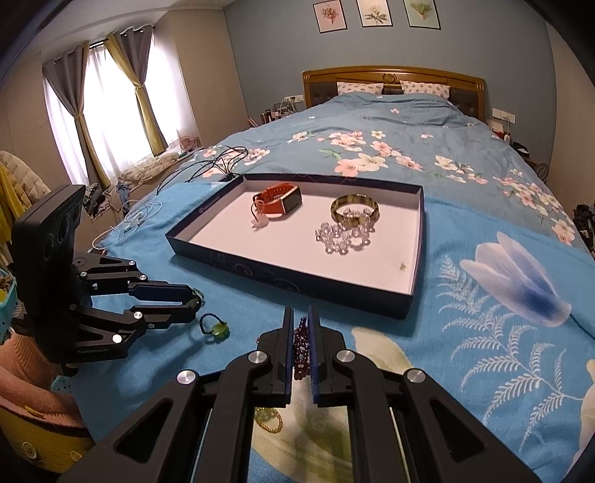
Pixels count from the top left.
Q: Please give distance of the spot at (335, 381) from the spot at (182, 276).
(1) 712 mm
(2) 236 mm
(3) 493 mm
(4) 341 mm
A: 2
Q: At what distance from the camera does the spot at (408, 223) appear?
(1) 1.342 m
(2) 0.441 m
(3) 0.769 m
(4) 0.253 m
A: 4
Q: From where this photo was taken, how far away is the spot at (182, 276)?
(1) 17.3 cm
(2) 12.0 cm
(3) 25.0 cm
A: 3
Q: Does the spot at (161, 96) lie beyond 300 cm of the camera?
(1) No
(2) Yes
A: 1
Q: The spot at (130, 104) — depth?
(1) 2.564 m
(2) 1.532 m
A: 2
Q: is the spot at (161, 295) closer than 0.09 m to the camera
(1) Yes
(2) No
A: 2
